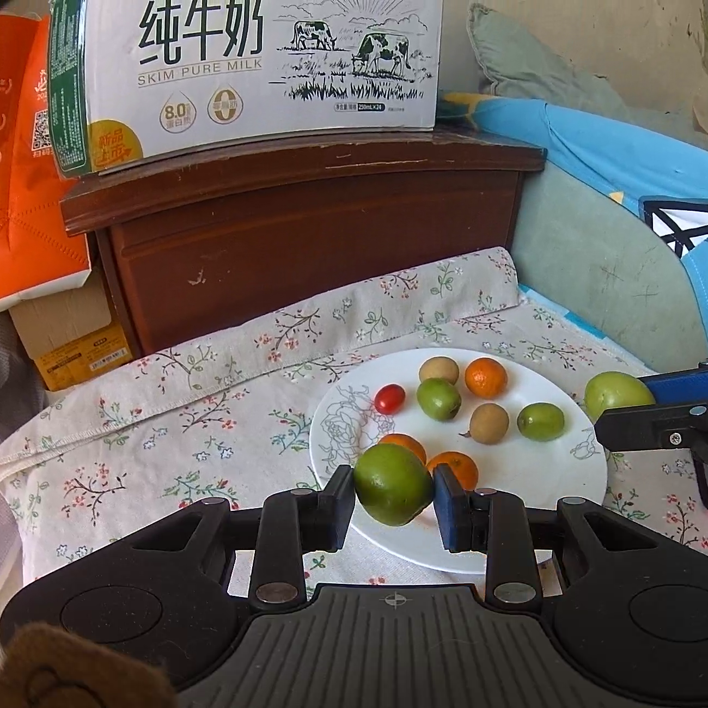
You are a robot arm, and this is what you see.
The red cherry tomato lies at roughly 284 mm from the camera.
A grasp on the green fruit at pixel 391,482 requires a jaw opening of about 27 mm.
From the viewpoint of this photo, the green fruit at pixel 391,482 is 139 mm away.
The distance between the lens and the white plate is 256 mm.
